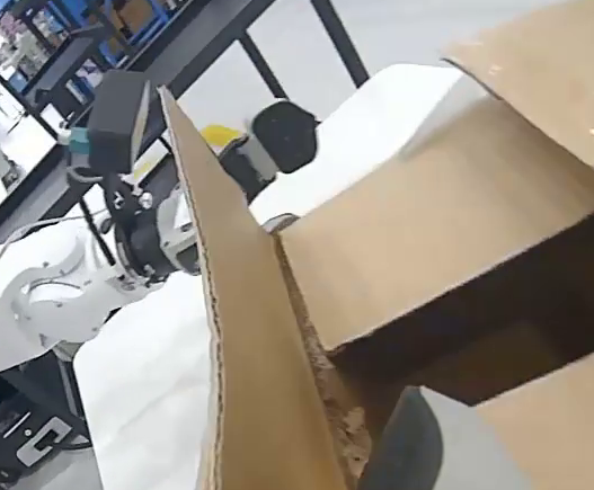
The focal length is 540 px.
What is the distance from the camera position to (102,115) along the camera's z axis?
364 millimetres

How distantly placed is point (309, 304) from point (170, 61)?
0.765 meters

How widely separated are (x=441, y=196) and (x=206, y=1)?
91.9cm

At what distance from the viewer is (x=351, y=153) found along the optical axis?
0.741 metres

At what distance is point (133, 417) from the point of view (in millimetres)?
573

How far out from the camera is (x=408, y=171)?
36.0cm

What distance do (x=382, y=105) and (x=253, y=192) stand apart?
14.68 inches

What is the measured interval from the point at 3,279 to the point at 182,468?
0.801ft

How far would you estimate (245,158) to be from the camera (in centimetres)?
44.8

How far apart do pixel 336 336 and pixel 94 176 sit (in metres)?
0.213

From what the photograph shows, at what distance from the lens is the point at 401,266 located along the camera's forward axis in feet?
1.007

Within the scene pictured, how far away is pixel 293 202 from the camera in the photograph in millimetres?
735

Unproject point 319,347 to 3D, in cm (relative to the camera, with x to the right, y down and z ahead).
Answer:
(1.2, 5.5, 28.9)

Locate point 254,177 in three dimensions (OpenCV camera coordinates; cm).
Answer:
(-3.5, -4.9, 45.5)

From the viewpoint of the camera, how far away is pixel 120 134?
359 mm

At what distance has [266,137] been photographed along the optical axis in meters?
0.449

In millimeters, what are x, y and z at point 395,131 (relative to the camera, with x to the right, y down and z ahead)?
(106, -122, 721)
